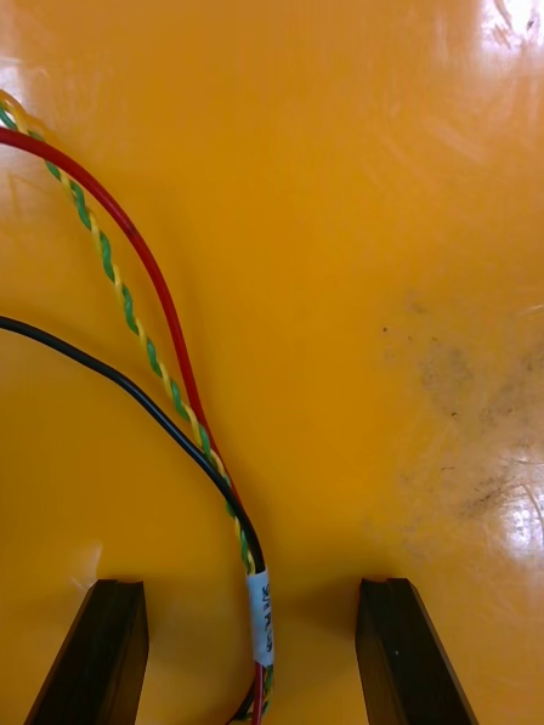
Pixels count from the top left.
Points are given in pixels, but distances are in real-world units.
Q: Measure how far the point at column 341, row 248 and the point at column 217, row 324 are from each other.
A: about 25 mm
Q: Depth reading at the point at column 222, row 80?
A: about 73 mm
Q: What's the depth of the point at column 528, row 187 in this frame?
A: about 81 mm
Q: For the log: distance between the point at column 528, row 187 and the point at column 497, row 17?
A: about 26 mm
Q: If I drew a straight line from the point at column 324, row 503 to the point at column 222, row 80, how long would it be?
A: about 78 mm
